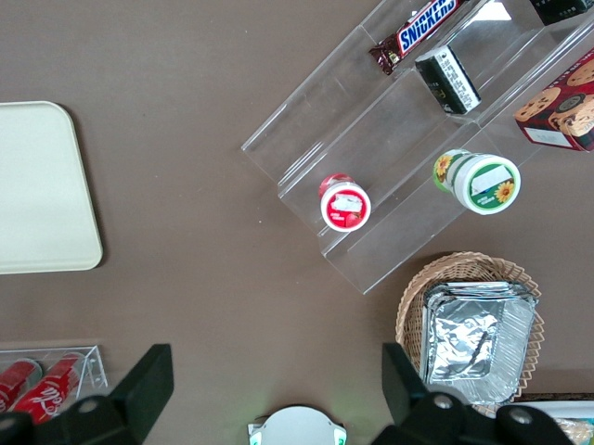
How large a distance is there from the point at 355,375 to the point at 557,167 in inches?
19.42

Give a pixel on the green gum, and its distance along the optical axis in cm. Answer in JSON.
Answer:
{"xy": [486, 183], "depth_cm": 32.5}

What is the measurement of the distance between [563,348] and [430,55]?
606 millimetres

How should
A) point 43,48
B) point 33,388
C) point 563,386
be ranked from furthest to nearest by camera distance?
point 563,386 > point 33,388 > point 43,48

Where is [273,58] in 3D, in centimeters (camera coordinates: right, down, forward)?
(-4.0, -23.3, 50.4)

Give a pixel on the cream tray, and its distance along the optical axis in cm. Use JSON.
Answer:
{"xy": [38, 184], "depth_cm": 55.1}

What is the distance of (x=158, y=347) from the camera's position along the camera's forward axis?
5.20 inches

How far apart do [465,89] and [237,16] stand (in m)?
0.317

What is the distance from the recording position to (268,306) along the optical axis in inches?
24.52

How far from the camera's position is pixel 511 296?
0.537m

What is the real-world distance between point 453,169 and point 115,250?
52.4cm

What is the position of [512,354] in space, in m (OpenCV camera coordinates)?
(0.342, 0.213, 0.573)

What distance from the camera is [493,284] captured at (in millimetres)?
540

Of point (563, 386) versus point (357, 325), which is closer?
point (357, 325)

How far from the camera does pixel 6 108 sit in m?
0.517

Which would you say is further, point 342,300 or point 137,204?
point 342,300

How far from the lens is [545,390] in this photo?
687mm

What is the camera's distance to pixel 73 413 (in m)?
0.093

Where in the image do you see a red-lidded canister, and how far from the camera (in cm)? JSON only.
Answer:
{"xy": [345, 202], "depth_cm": 39.4}

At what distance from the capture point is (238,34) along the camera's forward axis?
493 mm
